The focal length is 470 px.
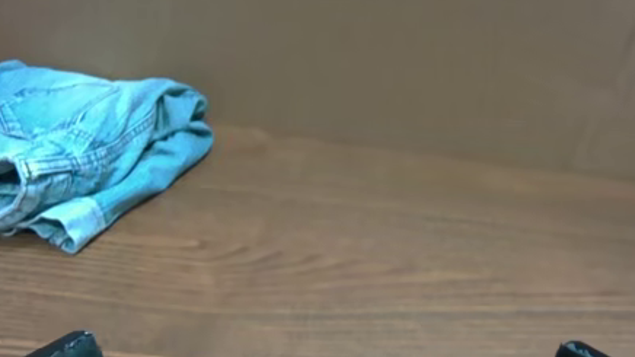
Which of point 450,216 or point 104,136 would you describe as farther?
point 450,216

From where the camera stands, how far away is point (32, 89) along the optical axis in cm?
52.9

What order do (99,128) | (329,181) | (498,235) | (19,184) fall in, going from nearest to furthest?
(19,184)
(99,128)
(498,235)
(329,181)

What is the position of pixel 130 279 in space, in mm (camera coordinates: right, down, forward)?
(-137, 74, 349)

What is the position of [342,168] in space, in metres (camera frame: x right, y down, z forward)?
(0.031, -0.012, 0.558)

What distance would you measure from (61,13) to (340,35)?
32.2 cm

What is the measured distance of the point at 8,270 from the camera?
34.1cm

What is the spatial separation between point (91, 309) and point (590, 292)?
405 millimetres

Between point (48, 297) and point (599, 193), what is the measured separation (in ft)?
2.007

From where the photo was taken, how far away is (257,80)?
59.0 centimetres

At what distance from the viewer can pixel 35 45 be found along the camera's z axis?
0.578 metres

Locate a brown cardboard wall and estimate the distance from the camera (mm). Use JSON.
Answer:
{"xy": [329, 29], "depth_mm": 551}

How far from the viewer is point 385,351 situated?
320 mm

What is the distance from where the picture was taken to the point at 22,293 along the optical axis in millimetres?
323

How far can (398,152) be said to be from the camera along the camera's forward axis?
0.619m

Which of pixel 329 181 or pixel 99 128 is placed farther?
pixel 329 181

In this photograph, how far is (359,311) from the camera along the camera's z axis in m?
0.351

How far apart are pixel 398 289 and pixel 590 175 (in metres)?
0.418
